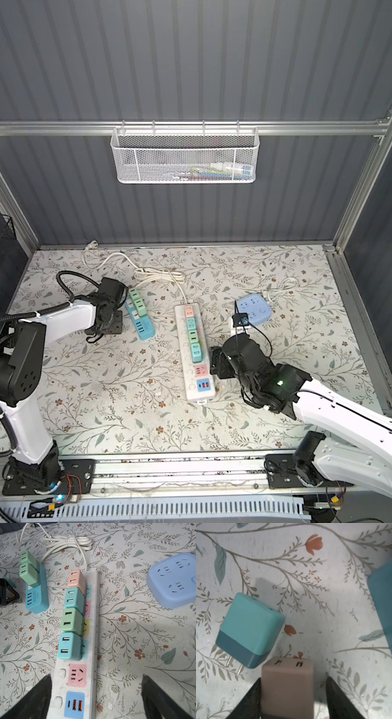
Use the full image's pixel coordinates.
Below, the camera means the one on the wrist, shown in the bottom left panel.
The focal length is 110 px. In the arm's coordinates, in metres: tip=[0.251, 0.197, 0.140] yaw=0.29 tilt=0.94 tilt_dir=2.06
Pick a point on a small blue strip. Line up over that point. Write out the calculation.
Small blue strip: pixel (38, 599)
Spot straight below the gripper: (113, 677)
Offset right in the picture: about -0.181 m
Offset up in the picture: about 0.173 m
Picture right, in the arm's axes = (cos(yaw), sin(yaw)) = (cos(0.29), sin(0.29)) = (0.958, 0.286)
Picture up, in the arm's axes = (-sin(yaw), cos(yaw)) = (-0.286, 0.958)
Move = offset right * picture right + offset up * picture up = -0.181 * (0.958, 0.286) + 0.173 * (-0.286, 0.958) = (-0.223, 0.114) m
Goal = tip + move = (0.251, 0.197) + (-0.223, 0.114) = (0.028, 0.311) m
Length of the move = sqrt((-0.223)^2 + 0.114^2) = 0.250 m
Already lined up (within 0.02 m)? 0.250 >= 0.02, so no
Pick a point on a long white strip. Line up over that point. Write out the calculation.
Long white strip: pixel (94, 624)
Spot straight below the gripper: (113, 677)
Offset right in the picture: about -0.027 m
Offset up in the picture: about 0.091 m
Picture right, in the arm's axes = (cos(yaw), sin(yaw)) = (cos(0.29), sin(0.29)) = (0.958, 0.286)
Picture up, in the arm's axes = (-sin(yaw), cos(yaw)) = (-0.286, 0.958)
Move = offset right * picture right + offset up * picture up = -0.027 * (0.958, 0.286) + 0.091 * (-0.286, 0.958) = (-0.052, 0.079) m
Goal = tip + move = (0.251, 0.197) + (-0.052, 0.079) = (0.199, 0.276) m
Length of the move = sqrt((-0.052)^2 + 0.079^2) = 0.095 m
Already lined up (within 0.02 m)? 0.095 >= 0.02, so no
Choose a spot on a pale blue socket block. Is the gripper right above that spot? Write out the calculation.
Pale blue socket block: pixel (181, 579)
Spot straight below the gripper: (113, 677)
Offset right in the picture: about 0.147 m
Offset up in the picture: about 0.160 m
Picture right, in the arm's axes = (cos(yaw), sin(yaw)) = (cos(0.29), sin(0.29)) = (0.958, 0.286)
Picture up, in the arm's axes = (-sin(yaw), cos(yaw)) = (-0.286, 0.958)
Move = offset right * picture right + offset up * picture up = 0.147 * (0.958, 0.286) + 0.160 * (-0.286, 0.958) = (0.095, 0.195) m
Goal = tip + move = (0.251, 0.197) + (0.095, 0.195) = (0.346, 0.392) m
Length of the move = sqrt(0.095^2 + 0.195^2) = 0.217 m
Lined up (within 0.02 m)? 0.217 >= 0.02, so no
